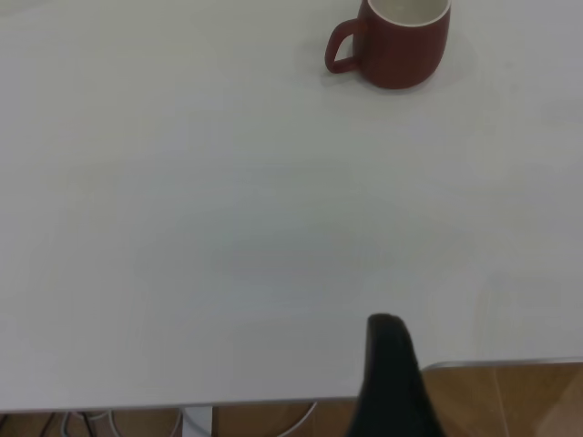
From the viewpoint of this photo, the wooden floor at (x=511, y=401) is 1144 mm away.
The image puts the spot at (x=426, y=61) at a depth of 541 mm.
The spot at (x=426, y=287) has a depth from the camera of 482 mm.
The real-world distance between the wooden floor at (x=511, y=401) and the spot at (x=426, y=61) is approximately 853 mm.
The estimated depth of the spot at (x=507, y=220) from the camera is 511 mm.
From the viewpoint of this photo, the spot at (x=176, y=237) is 504 mm away.
